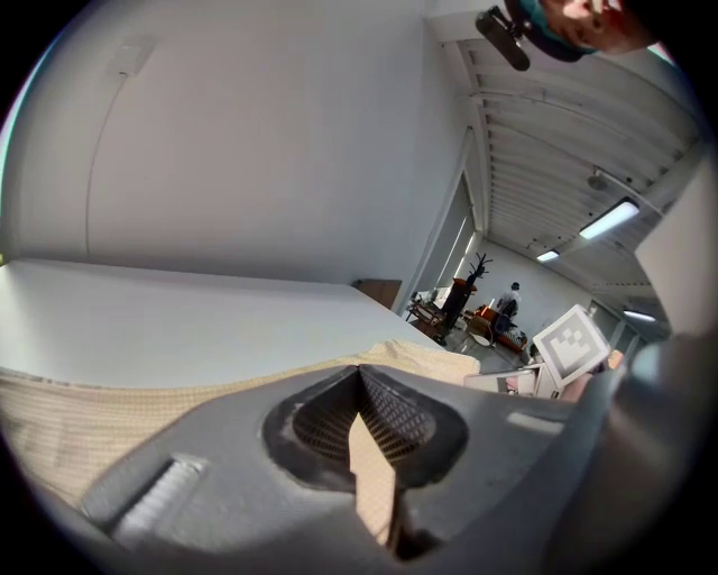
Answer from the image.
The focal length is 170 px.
Which one is less deep in the scene, the spot at (419, 139) or the spot at (221, 246)? Use a full sentence.
Of the spot at (419, 139) and the spot at (221, 246), the shallower in depth is the spot at (221, 246).
Say the depth of the spot at (324, 161). Answer in cm. Use a full sentence.
Relative to the camera, the spot at (324, 161) sits at a depth of 52.0 centimetres.
Checking: how far is the spot at (466, 319) from my camera right now (cm)? Use a full sentence.
In this image, the depth of the spot at (466, 319) is roughly 430.3 centimetres.
From where this photo was taken, how far away is the spot at (489, 301) (cm)? Use a full sentence.
The distance from the camera to the spot at (489, 301) is 412.7 centimetres.
depth from camera for the spot at (333, 235)
Answer in cm. Use a full sentence.
From the lens, the spot at (333, 235) is about 70.9 centimetres away.
